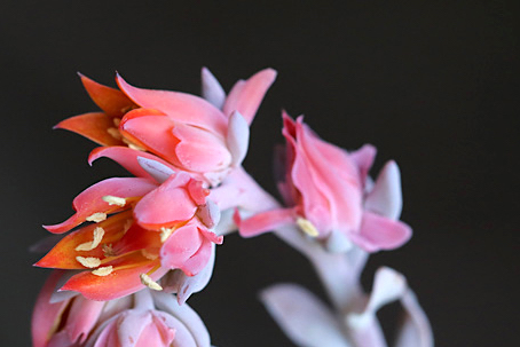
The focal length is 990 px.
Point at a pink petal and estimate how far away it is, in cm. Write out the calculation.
Pixel: (327, 182)
Edges: (299, 117), (347, 230)
Size in pixels = √((347 - 299)² + (230 - 117)²) = 123 px
Actual size ≈ 1.1 cm
Distance = focal length × actual size / size in pixels = 990 × 1.1 / 123 = 8.9 cm
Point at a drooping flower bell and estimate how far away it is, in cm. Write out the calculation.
Pixel: (175, 124)
Edges: (58, 124), (249, 124)
Size in pixels = 249 - 58 = 191 px
Actual size ≈ 1.6 cm
Distance = focal length × actual size / size in pixels = 990 × 1.6 / 191 = 8.3 cm
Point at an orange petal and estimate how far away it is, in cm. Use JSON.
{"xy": [116, 278], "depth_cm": 7.8}
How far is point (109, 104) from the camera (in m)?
0.085
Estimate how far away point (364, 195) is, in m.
0.096
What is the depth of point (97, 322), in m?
0.084
